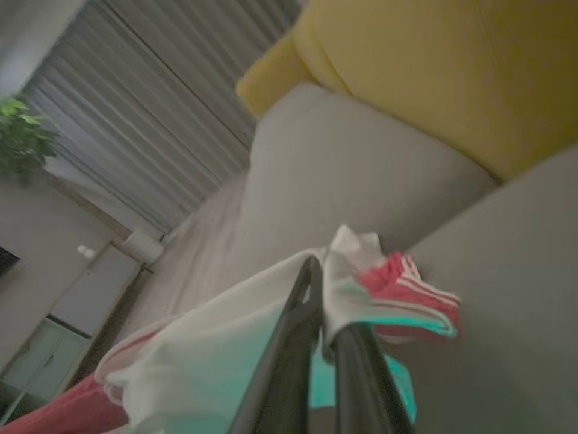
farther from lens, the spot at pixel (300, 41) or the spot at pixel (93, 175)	The spot at pixel (93, 175).
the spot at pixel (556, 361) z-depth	0.15 metres.
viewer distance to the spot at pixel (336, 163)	0.67 metres.
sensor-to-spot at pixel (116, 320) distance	2.77 metres.
